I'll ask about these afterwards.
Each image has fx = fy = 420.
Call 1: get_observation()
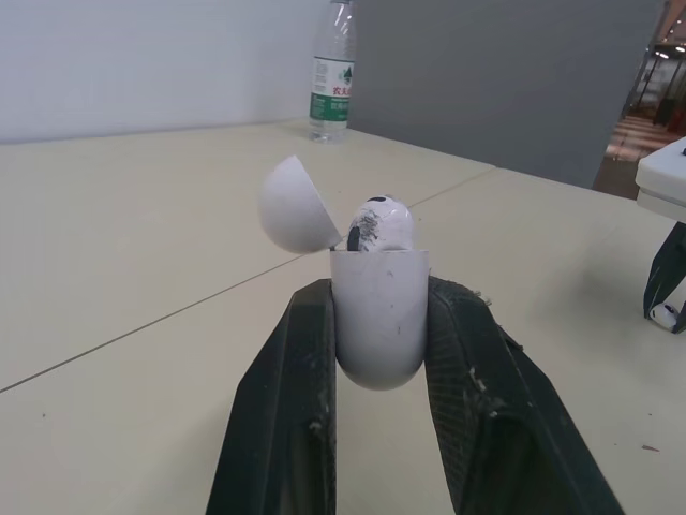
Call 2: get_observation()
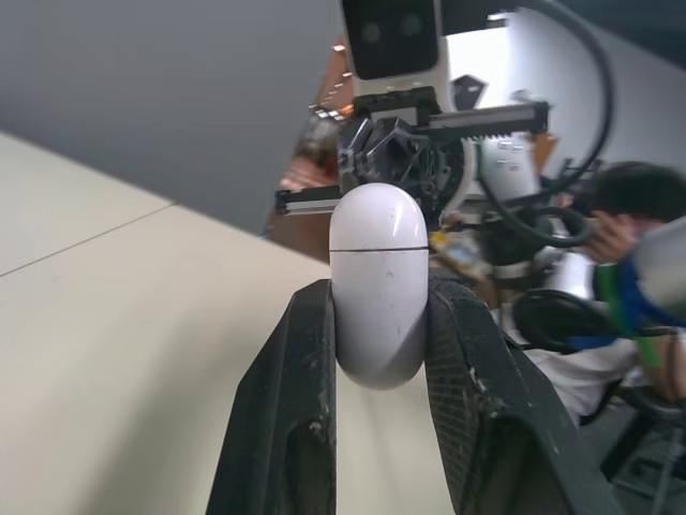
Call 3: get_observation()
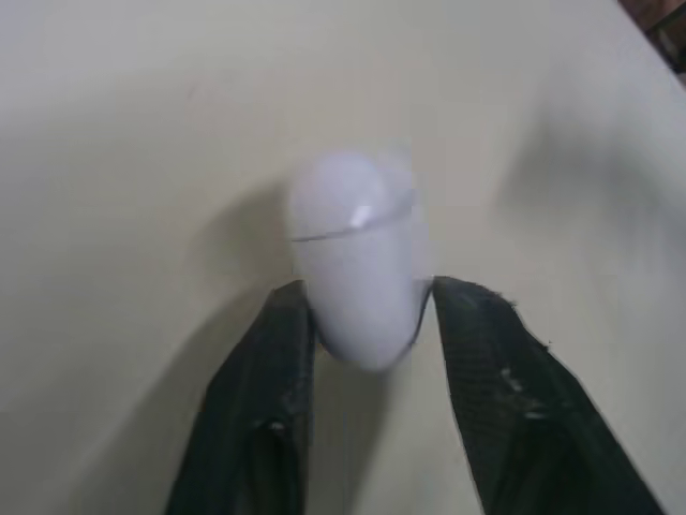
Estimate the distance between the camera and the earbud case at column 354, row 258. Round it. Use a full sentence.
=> From the viewpoint of this photo, the earbud case at column 354, row 258 is 7 cm away.
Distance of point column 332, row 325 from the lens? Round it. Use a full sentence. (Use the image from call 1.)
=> Looking through the camera, point column 332, row 325 is about 8 cm away.
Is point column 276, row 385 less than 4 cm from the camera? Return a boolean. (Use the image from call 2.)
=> false
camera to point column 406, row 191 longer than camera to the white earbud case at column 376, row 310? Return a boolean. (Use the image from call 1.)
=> true
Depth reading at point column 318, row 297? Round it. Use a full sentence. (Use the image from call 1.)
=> From the lens, point column 318, row 297 is about 8 cm away.
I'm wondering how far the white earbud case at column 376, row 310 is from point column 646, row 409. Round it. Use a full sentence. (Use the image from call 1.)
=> The distance separating point column 646, row 409 and the white earbud case at column 376, row 310 is roughly 21 cm.
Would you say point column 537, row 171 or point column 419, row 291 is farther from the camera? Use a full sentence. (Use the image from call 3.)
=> Of point column 537, row 171 and point column 419, row 291, the camera is farther from point column 537, row 171.
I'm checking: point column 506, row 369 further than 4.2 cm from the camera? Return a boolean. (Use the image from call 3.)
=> true
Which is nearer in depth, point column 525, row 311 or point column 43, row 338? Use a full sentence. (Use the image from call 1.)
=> For point column 525, row 311 versus point column 43, row 338, closer to the camera is point column 43, row 338.
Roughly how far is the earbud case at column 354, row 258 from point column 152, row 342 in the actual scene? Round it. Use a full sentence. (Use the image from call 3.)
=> Taking depth into account, the earbud case at column 354, row 258 and point column 152, row 342 are 5 cm apart.
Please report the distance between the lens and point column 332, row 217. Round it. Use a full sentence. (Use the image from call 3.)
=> Looking through the camera, point column 332, row 217 is about 7 cm away.
